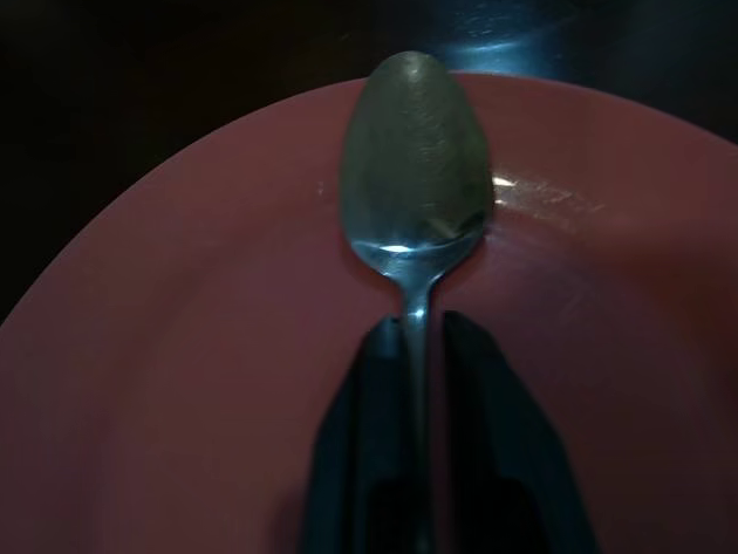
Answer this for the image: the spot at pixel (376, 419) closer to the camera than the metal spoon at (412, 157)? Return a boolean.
true

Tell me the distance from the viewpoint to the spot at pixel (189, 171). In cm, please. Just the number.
13.6

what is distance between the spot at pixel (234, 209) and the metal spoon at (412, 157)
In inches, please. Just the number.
2.1

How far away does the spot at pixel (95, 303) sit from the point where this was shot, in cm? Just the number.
12.3

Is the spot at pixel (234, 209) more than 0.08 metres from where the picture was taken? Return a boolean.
true

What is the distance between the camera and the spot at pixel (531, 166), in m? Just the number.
0.123

